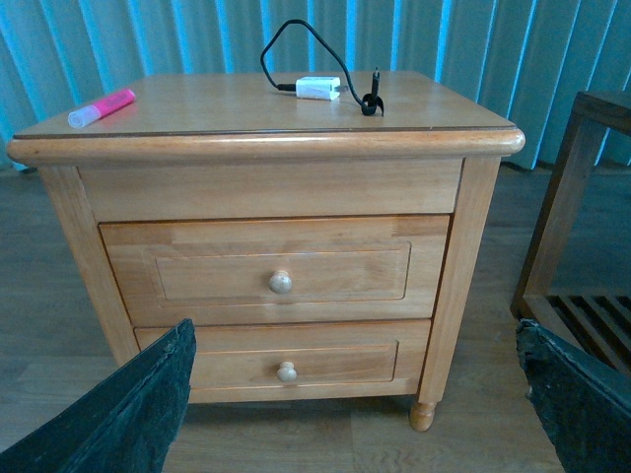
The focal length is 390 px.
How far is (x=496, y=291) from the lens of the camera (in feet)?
3.075

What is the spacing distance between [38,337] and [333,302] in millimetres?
734

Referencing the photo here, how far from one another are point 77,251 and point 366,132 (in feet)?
1.074

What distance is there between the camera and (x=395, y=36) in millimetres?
1331

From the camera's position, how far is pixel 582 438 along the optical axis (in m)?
0.078

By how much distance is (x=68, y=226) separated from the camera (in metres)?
0.402

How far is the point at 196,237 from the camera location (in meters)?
0.416

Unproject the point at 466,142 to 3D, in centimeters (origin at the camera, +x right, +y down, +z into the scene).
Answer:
(13.9, -9.1, 36.0)

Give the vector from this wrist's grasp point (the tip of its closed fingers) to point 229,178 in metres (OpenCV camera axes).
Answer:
(-0.091, -0.083, 0.278)

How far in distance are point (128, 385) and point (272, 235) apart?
1.137 ft

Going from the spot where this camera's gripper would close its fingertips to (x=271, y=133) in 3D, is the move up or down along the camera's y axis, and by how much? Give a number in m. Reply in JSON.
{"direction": "up", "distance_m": 0.120}

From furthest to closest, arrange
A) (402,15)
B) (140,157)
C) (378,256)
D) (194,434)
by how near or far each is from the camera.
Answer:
(402,15)
(194,434)
(378,256)
(140,157)

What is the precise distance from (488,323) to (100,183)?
78.0 cm

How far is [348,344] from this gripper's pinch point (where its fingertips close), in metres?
0.425

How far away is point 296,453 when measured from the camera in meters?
0.608

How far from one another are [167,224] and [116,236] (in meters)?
0.057

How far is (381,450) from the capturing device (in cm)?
60.8

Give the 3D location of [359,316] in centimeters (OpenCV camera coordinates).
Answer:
(5.4, 9.3, 48.4)

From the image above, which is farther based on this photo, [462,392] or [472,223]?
[462,392]

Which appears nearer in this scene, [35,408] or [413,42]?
[35,408]

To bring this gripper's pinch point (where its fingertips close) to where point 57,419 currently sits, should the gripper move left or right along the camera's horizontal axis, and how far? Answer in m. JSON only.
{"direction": "left", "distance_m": 0.051}

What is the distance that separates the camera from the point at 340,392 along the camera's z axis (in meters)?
0.562

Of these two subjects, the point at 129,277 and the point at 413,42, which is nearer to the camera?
the point at 129,277

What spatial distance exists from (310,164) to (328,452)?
46.6 cm

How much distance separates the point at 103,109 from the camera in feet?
1.350

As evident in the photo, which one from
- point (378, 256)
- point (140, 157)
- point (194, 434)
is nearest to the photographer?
point (140, 157)

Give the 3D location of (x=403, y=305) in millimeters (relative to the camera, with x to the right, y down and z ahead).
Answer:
(107, 78, 477)
